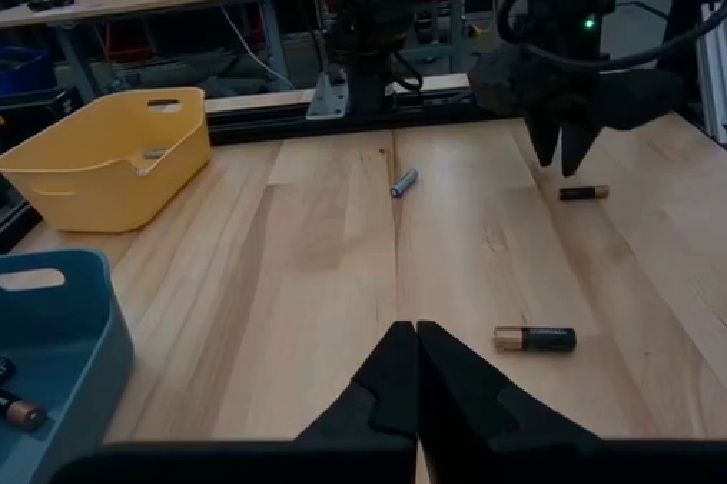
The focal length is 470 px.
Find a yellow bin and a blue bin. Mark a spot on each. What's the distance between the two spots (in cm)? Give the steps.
Yellow bin: at (103, 166), depth ~ 40.1 cm
Blue bin: at (53, 327), depth ~ 32.6 cm
Gap in the image plane ~ 12.9 cm
Depth gap = 40.1 - 32.6 = 7.5 cm
Distance = sqrt(gap in the image plane**2 + depth gap**2) = sqrt(12.9**2 + 7.5**2) = 14.9 cm
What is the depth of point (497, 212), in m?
0.417
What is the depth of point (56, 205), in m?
0.434
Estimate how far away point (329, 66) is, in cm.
66.9
